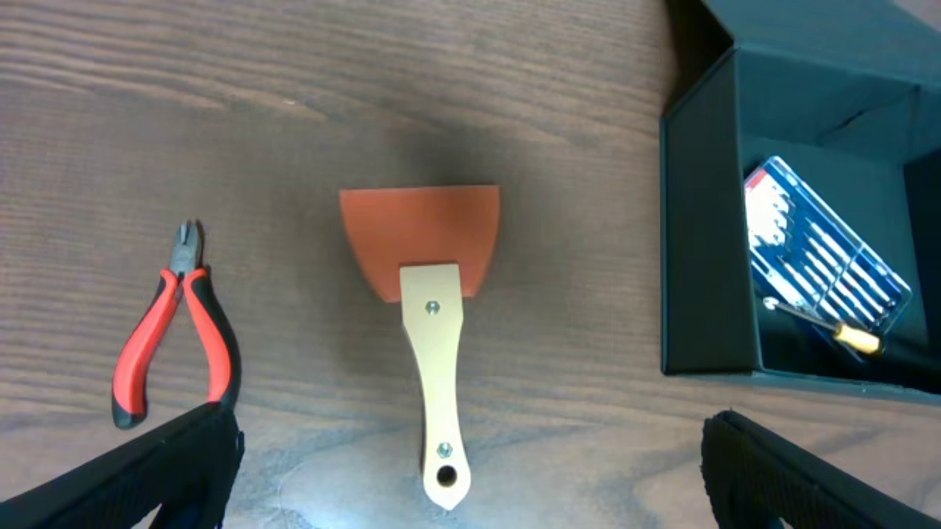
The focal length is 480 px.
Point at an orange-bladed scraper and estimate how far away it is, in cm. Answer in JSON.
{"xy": [419, 228], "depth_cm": 28.2}
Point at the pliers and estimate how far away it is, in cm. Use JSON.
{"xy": [184, 274], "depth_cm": 25.6}
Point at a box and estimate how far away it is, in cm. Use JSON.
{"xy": [815, 93], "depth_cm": 29.3}
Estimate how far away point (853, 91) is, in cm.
28.8
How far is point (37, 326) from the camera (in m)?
0.25
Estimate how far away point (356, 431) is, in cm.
25.8
